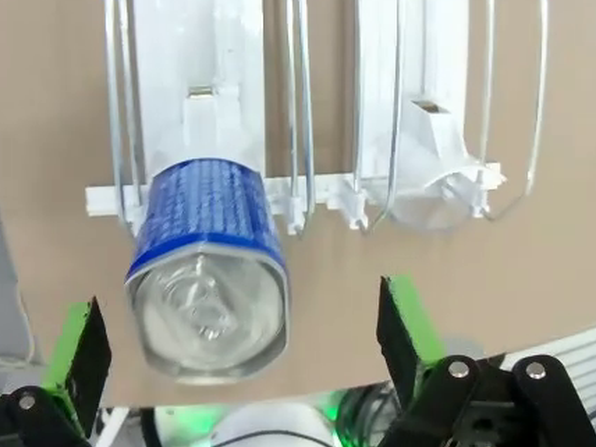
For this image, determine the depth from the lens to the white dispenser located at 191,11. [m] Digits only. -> 0.247
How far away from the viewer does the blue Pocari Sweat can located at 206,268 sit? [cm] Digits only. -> 13.9
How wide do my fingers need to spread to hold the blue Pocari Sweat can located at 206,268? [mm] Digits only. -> 46
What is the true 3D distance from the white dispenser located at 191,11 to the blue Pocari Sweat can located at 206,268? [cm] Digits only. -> 15.1
